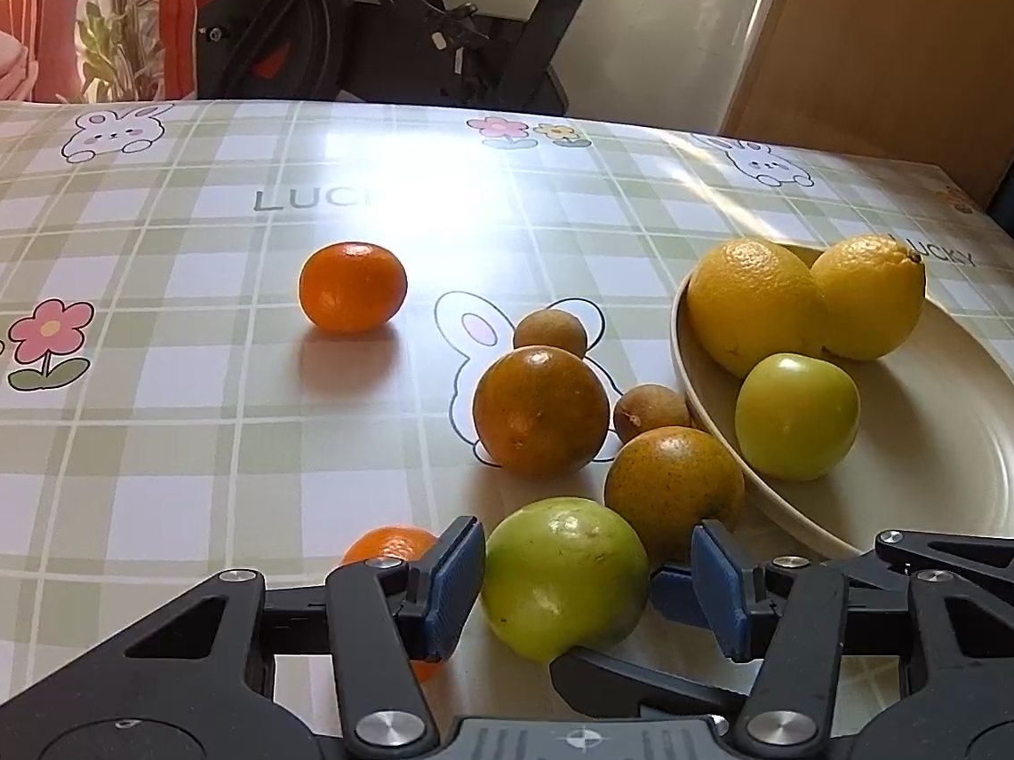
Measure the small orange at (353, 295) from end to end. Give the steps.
Real size ≈ 3.3 cm
Edge pixels: (353, 242), (353, 333)
Size in the image = 333 − 242 = 91 px
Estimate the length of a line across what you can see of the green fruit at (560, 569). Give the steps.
Real size ≈ 3.4 cm
Edge pixels: (541, 501), (583, 645)
Size in the image = √((583 − 541)² + (645 − 501)²) = 150 px
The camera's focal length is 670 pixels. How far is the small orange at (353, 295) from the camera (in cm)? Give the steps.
Depth = focal length × real size ÷ size in the image = 670 × 3.3 ÷ 91 = 24.3 cm
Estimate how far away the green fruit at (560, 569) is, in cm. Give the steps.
Depth = focal length × real size ÷ size in the image = 670 × 3.4 ÷ 150 = 15.2 cm
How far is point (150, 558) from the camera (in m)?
0.16
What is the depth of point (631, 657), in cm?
17.6
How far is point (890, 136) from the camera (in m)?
0.61
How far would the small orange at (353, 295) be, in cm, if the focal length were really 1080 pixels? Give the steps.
Depth = focal length × real size ÷ size in the image = 1080 × 3.3 ÷ 91 = 39.2 cm
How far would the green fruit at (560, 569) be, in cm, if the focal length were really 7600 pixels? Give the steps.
Depth = focal length × real size ÷ size in the image = 7600 × 3.4 ÷ 150 = 172.3 cm
